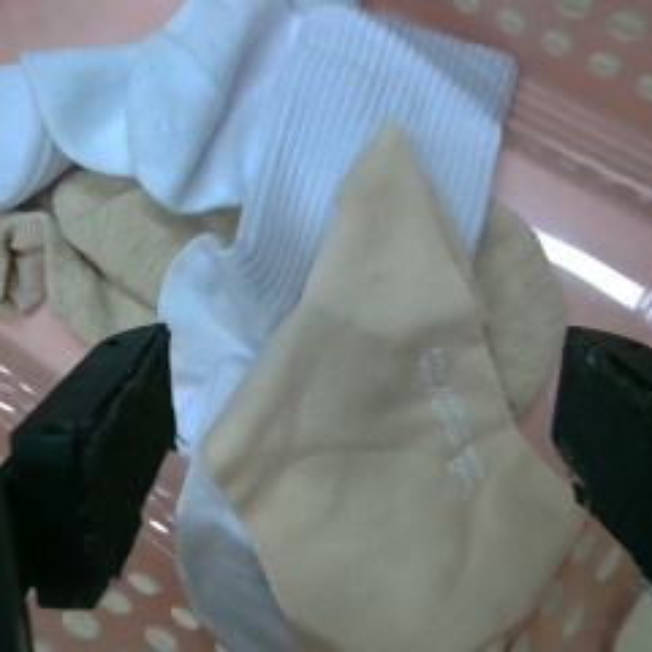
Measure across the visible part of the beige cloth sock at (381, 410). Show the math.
Real size ≈ 7.9 cm
Opposite edges: (222, 486), (490, 360)
Size in the image = √((490 - 222)² + (486 - 360)²) = 296 px
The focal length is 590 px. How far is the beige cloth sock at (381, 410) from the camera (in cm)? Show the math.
Depth = focal length · real size / size in the image = 590 · 7.9 / 296 = 15.7 cm
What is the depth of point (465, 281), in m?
0.155
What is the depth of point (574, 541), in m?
0.153
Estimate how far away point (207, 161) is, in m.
0.170
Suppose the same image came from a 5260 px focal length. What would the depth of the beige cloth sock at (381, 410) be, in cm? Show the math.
Depth = focal length · real size / size in the image = 5260 · 7.9 / 296 = 140.4 cm
